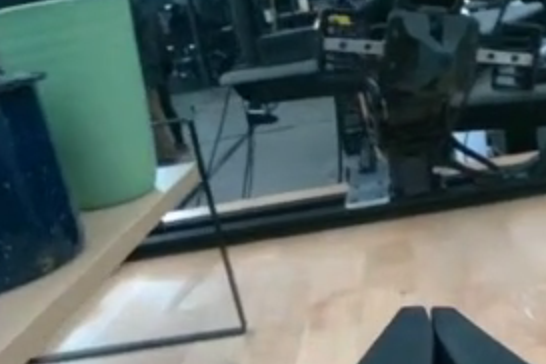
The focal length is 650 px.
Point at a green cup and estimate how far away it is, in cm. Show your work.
Location: (67, 39)
Endpoints: (51, 0), (91, 208)
Apparent size = √((91 - 51)² + (208 - 0)²) = 212 px
Real size ≈ 12.3 cm
Depth = focal length · real size / apparent size = 650 · 12.3 / 212 = 37.7 cm
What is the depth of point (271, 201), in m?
0.866
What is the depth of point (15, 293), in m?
0.291
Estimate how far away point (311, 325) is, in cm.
52.7
